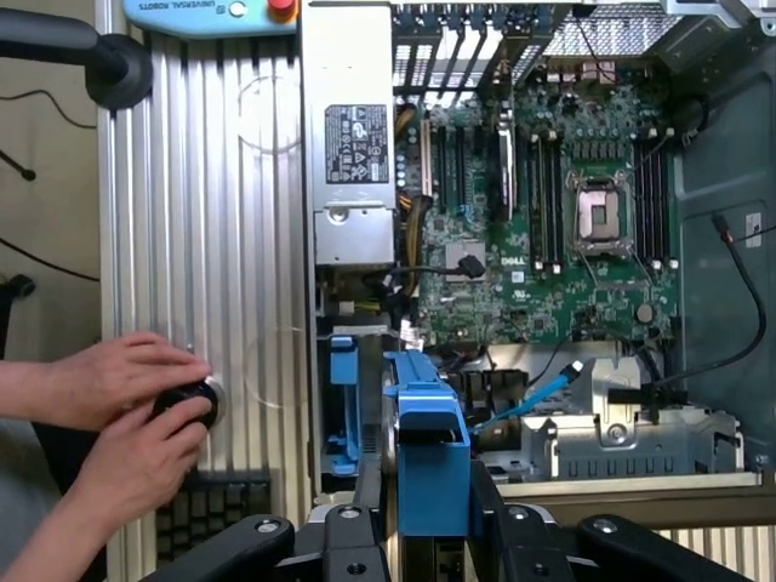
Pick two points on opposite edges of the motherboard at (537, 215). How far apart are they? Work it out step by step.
Actual size ≈ 29.4 cm
Edge pixels: (532, 83), (542, 342)
Apparent size = √((542 - 532)² + (342 - 83)²) = 259 px
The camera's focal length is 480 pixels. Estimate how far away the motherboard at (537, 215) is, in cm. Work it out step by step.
Depth = focal length × actual size / apparent size = 480 × 29.4 / 259 = 54.5 cm
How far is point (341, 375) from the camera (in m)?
0.392
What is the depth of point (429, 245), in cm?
53.4
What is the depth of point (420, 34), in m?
0.422
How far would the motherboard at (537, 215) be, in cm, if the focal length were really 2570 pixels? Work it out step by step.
Depth = focal length × actual size / apparent size = 2570 × 29.4 / 259 = 291.7 cm
